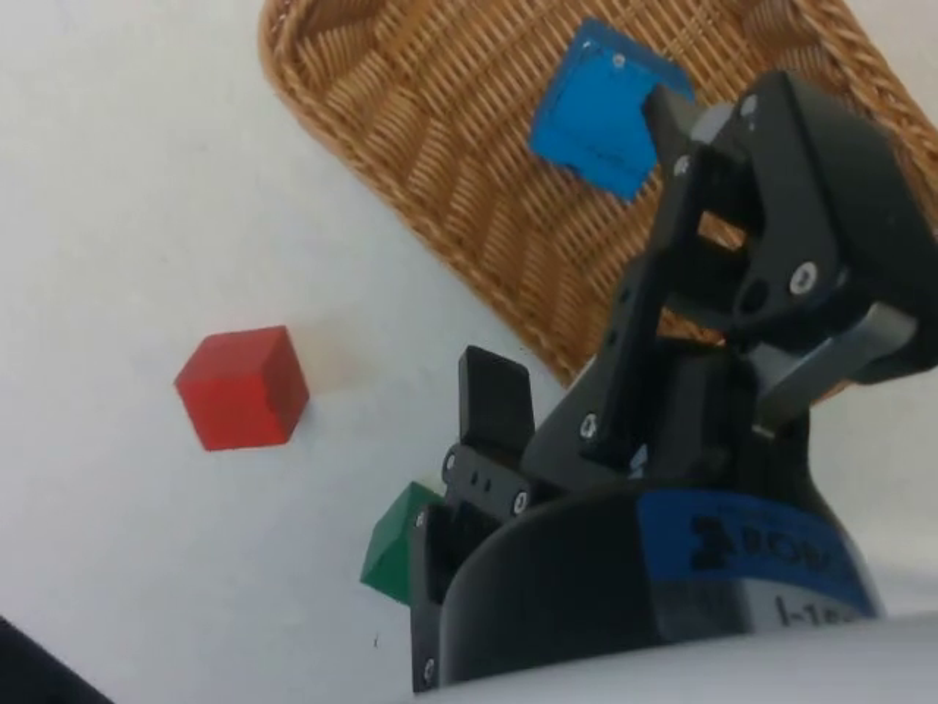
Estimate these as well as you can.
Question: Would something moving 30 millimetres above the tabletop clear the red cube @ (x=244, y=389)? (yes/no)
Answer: no

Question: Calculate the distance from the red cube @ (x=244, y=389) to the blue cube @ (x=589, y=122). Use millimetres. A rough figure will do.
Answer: 229

